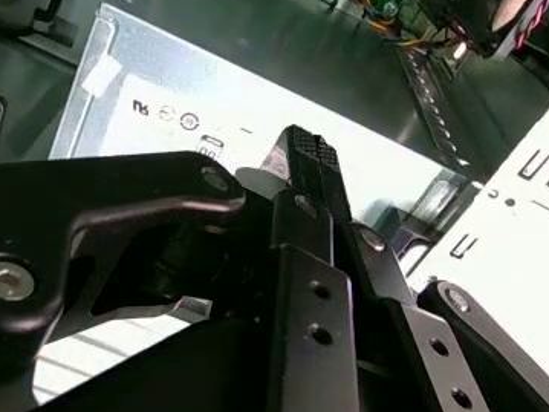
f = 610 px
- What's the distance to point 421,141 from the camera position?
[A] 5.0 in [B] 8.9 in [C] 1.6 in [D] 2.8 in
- B
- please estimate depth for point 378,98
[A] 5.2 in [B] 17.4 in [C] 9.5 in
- C
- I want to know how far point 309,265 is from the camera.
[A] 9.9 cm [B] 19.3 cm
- A
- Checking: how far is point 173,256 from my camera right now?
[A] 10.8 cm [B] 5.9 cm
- A
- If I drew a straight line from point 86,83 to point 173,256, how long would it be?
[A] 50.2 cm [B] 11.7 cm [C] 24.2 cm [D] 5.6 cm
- B
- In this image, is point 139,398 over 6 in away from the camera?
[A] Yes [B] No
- B
